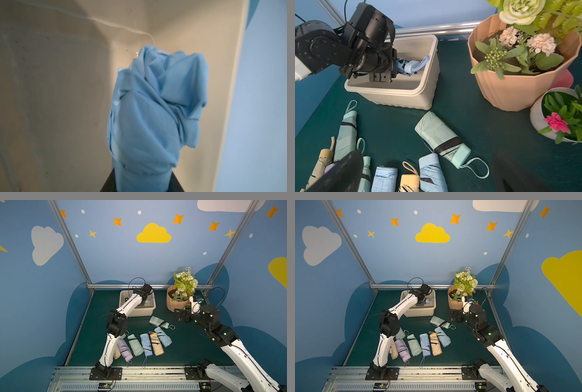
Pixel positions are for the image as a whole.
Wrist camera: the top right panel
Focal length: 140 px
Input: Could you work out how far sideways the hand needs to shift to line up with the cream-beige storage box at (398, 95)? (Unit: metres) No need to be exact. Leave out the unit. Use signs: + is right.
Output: -0.08
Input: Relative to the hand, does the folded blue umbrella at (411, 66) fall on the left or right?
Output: left
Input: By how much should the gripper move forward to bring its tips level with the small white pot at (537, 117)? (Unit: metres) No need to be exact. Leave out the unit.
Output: 0.18
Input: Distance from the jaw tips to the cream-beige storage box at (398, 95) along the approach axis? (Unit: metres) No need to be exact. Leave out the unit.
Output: 0.27
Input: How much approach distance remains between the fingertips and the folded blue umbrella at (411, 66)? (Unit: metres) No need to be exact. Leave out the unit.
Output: 0.31
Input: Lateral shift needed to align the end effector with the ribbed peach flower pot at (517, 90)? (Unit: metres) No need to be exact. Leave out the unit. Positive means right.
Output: 0.18
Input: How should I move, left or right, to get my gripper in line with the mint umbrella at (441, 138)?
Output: right
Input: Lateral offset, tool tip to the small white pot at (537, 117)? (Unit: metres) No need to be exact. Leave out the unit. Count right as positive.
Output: 0.24
